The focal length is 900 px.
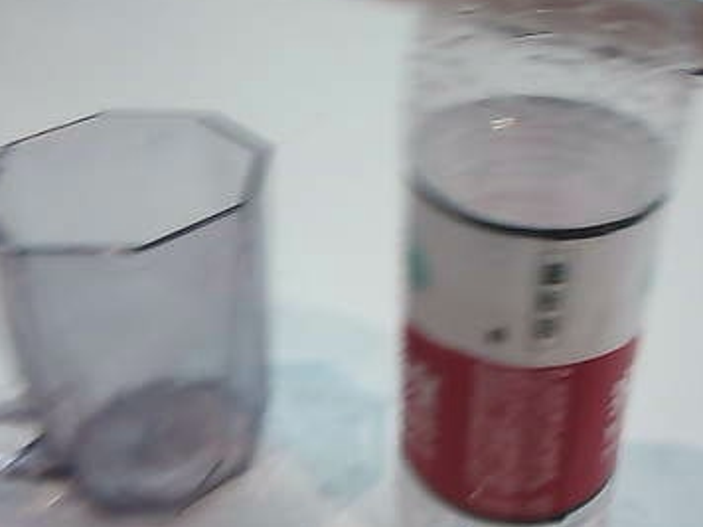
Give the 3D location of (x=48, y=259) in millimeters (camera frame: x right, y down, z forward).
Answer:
(-73, -1, 228)

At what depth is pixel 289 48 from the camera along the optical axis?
2.020ft

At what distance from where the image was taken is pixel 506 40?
17.3 centimetres

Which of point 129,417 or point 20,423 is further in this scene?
point 20,423

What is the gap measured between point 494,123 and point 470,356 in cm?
5.5

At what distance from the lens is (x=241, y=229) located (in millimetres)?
251

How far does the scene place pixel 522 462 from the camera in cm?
21.6

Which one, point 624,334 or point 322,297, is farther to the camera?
point 322,297

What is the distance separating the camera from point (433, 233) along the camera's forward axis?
0.19 m

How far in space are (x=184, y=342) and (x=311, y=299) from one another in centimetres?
12.9

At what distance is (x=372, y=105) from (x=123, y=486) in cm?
31.9

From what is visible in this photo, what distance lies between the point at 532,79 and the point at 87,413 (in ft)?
0.52

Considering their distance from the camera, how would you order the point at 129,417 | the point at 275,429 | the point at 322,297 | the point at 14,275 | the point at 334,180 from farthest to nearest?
1. the point at 334,180
2. the point at 322,297
3. the point at 275,429
4. the point at 129,417
5. the point at 14,275

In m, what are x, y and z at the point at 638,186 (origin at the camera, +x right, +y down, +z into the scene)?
(0.060, -0.016, 0.183)

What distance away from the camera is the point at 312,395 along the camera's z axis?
1.086 feet

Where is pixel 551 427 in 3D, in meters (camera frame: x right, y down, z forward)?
(0.048, 0.039, 0.211)

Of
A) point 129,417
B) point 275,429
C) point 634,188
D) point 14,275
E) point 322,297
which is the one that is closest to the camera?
point 634,188

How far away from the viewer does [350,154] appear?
0.49 m

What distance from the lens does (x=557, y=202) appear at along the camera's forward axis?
18.0cm

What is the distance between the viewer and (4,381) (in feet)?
1.14

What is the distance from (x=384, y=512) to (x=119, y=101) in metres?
0.35

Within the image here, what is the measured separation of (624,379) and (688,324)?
0.15 metres
